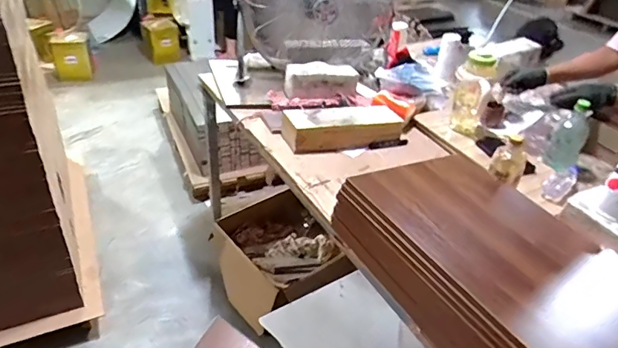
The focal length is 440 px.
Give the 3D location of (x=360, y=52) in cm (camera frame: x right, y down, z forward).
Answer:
(20.8, -48.8, 177.2)

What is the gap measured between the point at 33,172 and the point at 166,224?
1.009 metres

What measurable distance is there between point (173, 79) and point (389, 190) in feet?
7.496

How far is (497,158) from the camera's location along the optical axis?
993 mm

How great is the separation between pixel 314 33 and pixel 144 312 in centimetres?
130.4

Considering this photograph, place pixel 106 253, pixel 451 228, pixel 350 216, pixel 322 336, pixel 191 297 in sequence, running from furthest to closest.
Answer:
pixel 106 253, pixel 191 297, pixel 322 336, pixel 350 216, pixel 451 228

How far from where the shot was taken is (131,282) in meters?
1.928

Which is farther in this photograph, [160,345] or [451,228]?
[160,345]

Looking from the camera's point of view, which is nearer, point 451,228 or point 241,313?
point 451,228

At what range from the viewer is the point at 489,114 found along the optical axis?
4.709 feet

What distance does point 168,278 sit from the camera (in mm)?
1961

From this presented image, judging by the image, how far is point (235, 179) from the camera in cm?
249.7

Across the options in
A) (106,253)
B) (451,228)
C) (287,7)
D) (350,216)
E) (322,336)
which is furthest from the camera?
(106,253)

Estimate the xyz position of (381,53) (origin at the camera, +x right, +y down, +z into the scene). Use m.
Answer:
(0.280, -0.464, 1.703)

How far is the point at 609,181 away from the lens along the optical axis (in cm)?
92.6

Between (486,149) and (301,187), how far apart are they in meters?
0.560

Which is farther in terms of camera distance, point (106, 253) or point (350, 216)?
point (106, 253)

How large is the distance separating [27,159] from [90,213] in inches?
41.58

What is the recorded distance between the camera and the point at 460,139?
1.316 meters

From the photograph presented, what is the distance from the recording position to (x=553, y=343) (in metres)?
0.572

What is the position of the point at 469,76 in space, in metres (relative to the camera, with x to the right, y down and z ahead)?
(0.484, -0.293, 1.332)

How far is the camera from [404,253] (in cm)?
75.0

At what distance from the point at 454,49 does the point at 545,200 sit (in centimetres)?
98.4
